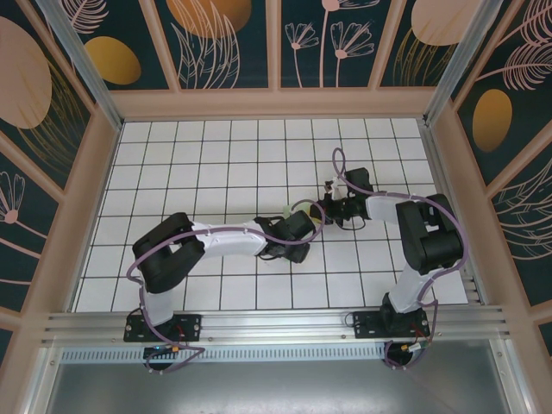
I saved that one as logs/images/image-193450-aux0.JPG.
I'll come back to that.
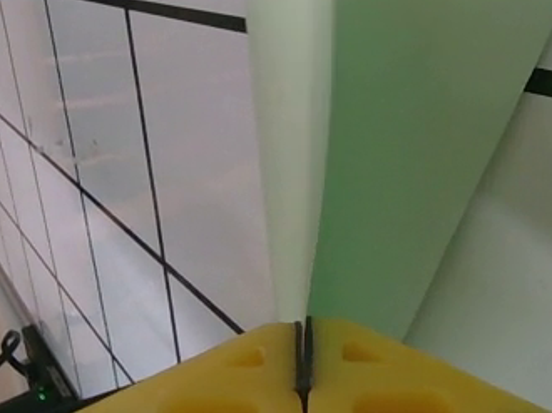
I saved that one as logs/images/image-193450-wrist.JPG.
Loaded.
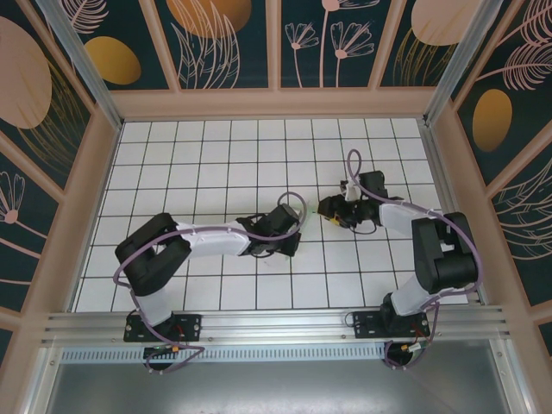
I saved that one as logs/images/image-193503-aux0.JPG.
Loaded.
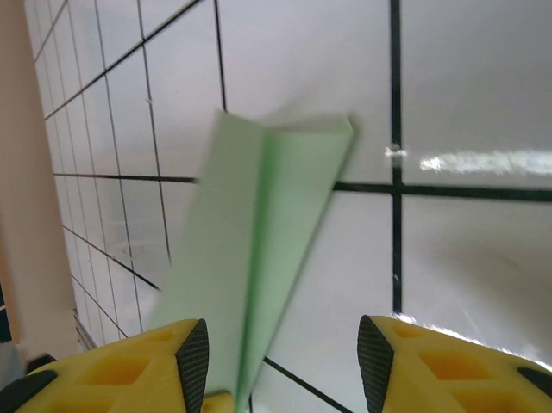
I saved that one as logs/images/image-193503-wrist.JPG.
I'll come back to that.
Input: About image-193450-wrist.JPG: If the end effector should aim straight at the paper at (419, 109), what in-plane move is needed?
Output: Right 0.6 in, up 1.3 in
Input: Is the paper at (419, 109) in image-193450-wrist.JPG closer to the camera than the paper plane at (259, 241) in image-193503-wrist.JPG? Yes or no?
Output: Yes
